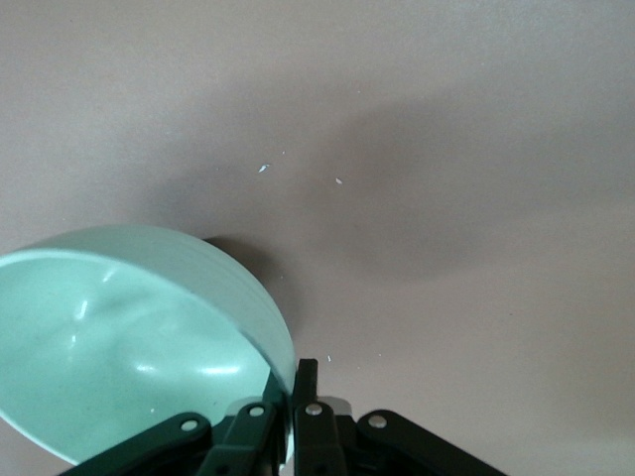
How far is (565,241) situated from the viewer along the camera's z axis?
0.923 feet

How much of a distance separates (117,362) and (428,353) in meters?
0.260

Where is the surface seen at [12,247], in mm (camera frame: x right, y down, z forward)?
(-302, 8, 373)

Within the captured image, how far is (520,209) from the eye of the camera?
277 millimetres

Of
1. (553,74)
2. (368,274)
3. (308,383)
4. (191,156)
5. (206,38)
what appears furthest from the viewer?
(368,274)

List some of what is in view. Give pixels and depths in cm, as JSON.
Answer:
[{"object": "green bowl", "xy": [130, 338], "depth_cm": 18.6}]

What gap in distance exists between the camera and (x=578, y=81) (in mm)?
236

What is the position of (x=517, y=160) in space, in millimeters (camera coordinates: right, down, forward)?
(136, -55, 262)

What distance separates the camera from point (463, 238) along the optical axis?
0.294m

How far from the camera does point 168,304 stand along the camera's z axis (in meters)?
0.189

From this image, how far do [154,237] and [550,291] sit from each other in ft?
0.971

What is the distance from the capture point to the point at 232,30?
10.08 inches

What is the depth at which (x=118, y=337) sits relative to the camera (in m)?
0.183

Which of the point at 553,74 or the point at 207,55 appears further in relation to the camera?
the point at 207,55

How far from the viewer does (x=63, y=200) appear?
1.114 feet

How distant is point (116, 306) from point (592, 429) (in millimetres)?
418

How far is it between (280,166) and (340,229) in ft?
0.225

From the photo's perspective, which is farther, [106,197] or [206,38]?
[106,197]
